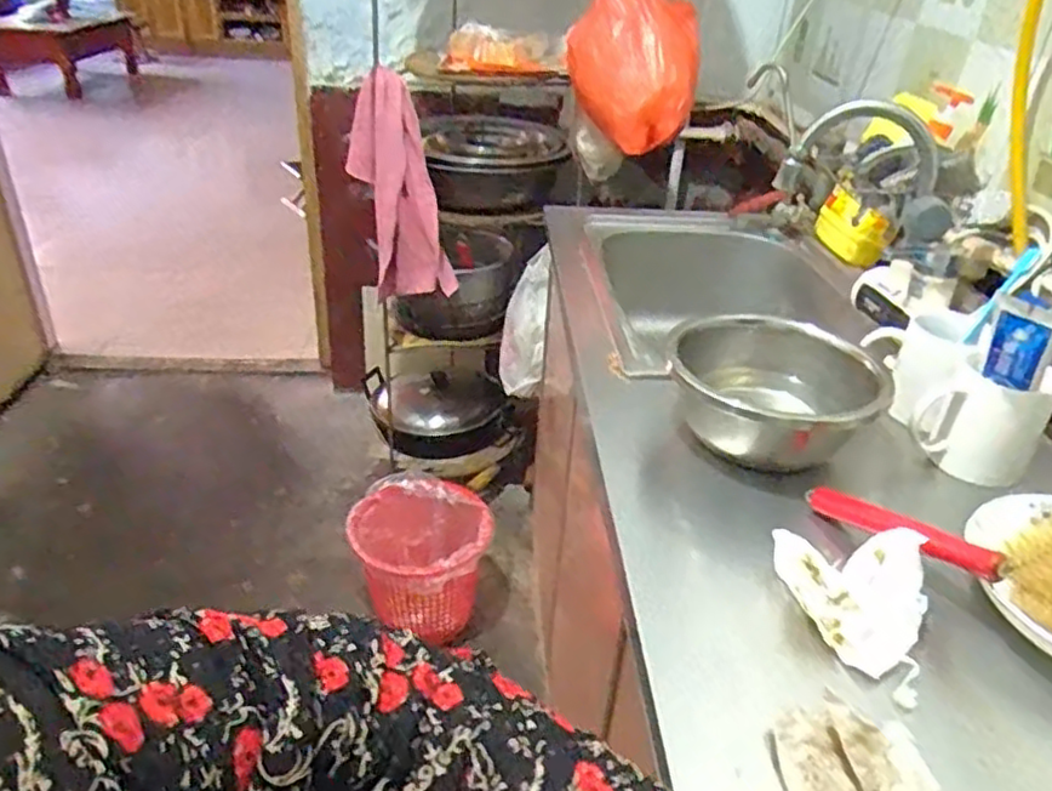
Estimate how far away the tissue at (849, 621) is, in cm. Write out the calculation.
Endpoints: (906, 529), (906, 710)
Real span ≈ 11.9 cm
Span in pixels = 710 - 529 = 181 px
Focal length ≈ 770 px
Depth = focal length · real span / span in pixels = 770 · 11.9 / 181 = 50.6 cm
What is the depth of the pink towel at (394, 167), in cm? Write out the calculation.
Endpoints: (368, 74), (421, 294)
Real span ≈ 41.4 cm
Span in pixels = √((421 - 368)² + (294 - 74)²) = 226 px
Depth = focal length · real span / span in pixels = 770 · 41.4 / 226 = 141.1 cm
